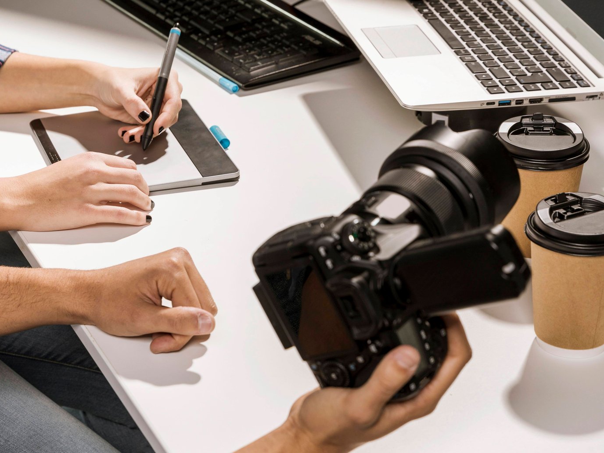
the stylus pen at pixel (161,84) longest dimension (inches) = 5.4
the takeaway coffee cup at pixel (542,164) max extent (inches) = 4.8
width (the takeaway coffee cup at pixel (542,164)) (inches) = 3.1
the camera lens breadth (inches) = 2.9
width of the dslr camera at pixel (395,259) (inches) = 4.8
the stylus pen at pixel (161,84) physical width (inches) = 0.5
